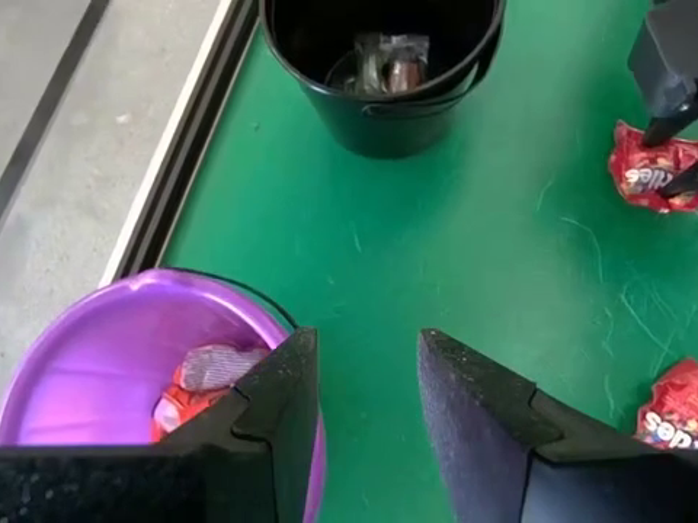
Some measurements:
distant one of the spot at (178, 324), the spot at (23, 103): the spot at (23, 103)
depth reading for the spot at (676, 340): 320mm
the spot at (39, 124) or the spot at (442, 186) farther away: the spot at (39, 124)
